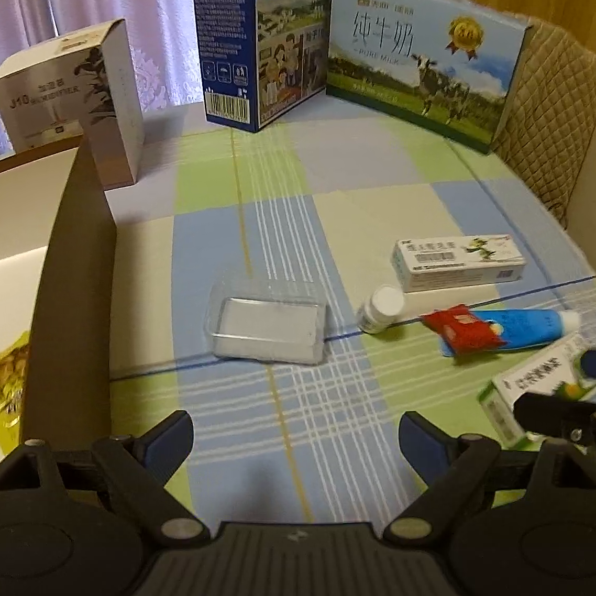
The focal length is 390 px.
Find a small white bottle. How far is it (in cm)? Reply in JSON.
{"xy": [375, 315], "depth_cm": 27.4}
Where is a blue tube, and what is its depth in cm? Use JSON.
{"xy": [523, 329], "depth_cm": 29.6}
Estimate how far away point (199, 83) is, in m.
1.223
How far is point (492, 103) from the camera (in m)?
0.409
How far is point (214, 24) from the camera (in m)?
0.362
